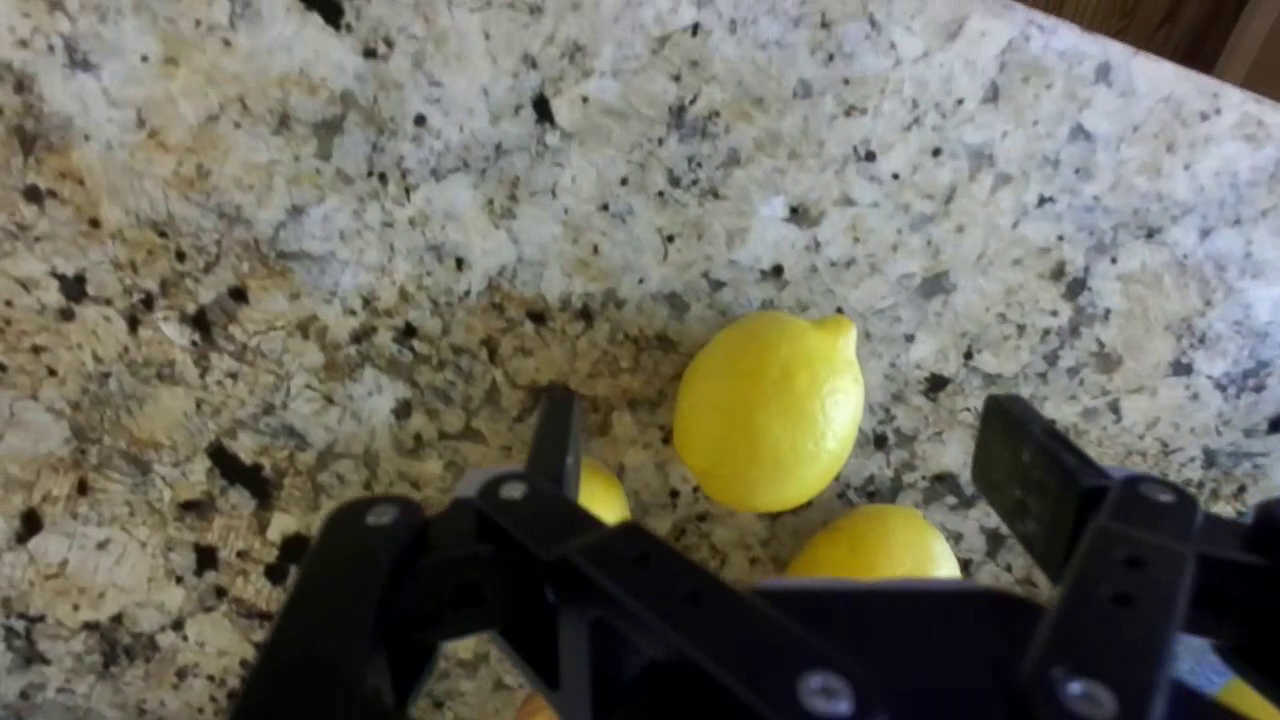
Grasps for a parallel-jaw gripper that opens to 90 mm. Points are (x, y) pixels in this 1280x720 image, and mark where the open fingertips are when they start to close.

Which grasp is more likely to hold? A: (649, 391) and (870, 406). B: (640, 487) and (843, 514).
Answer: A

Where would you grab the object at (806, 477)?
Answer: [[646, 446], [890, 344]]

